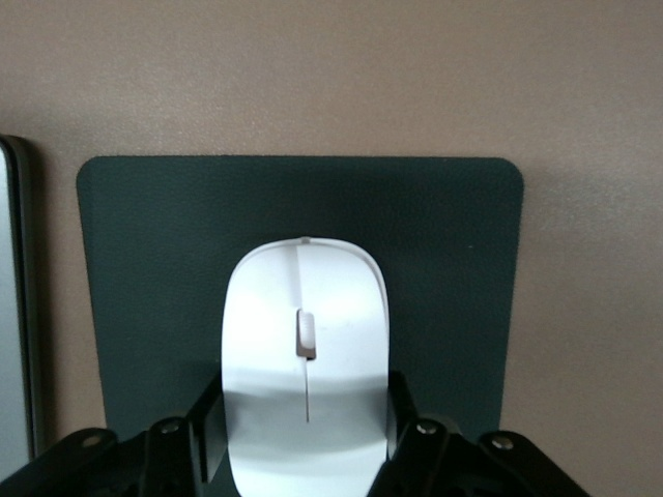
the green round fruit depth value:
Green round fruit not found.
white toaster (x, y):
Not in the image.
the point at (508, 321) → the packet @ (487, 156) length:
No packet visible.
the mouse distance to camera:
5 in.
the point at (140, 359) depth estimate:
6 in.
